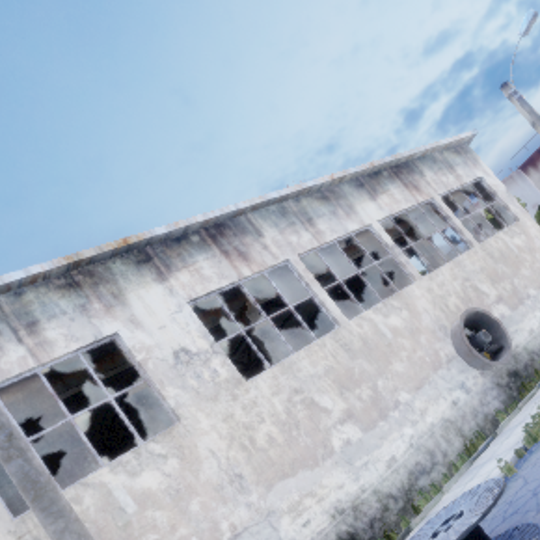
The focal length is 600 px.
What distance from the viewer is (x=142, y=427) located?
3283 cm

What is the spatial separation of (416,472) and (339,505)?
265cm

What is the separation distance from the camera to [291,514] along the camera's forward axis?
44.6ft

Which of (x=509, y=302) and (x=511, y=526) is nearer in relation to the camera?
(x=511, y=526)

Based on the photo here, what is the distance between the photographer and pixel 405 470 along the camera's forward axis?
15.4 m

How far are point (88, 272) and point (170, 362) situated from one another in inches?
117

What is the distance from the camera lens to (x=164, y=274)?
641 inches

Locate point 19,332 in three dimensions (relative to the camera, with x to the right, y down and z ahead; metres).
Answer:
(-5.26, 1.42, 13.98)

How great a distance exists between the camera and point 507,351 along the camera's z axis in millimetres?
18936

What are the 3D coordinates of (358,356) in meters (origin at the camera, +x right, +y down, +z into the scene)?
(2.66, 2.57, 17.10)

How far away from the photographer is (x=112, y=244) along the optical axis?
15.7 metres

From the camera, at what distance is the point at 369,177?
73.3 feet

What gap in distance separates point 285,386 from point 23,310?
20.7 feet

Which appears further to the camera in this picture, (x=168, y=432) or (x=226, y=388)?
(x=226, y=388)

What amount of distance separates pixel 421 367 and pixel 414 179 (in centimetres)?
882

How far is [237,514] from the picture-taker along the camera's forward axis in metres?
13.2

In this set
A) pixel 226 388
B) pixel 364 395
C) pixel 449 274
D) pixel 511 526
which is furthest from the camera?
pixel 449 274

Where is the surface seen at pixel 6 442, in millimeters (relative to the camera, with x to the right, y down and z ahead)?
(-3273, 2240, 8179)

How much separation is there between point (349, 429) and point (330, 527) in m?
2.69

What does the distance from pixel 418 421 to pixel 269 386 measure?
4.60 metres

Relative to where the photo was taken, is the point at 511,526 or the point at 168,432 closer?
the point at 511,526

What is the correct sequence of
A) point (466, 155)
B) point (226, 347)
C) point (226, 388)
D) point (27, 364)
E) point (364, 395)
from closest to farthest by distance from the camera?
point (27, 364)
point (226, 388)
point (364, 395)
point (466, 155)
point (226, 347)

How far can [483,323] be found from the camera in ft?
65.0
